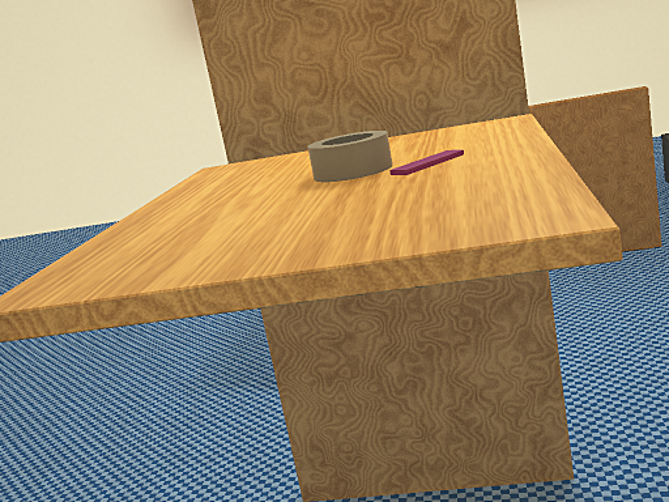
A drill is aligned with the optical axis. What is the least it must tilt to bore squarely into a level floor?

75°

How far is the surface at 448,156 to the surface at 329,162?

16 cm

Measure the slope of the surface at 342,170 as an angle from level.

90°

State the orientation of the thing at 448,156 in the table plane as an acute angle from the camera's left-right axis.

41°

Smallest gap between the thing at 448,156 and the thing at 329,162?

3 cm

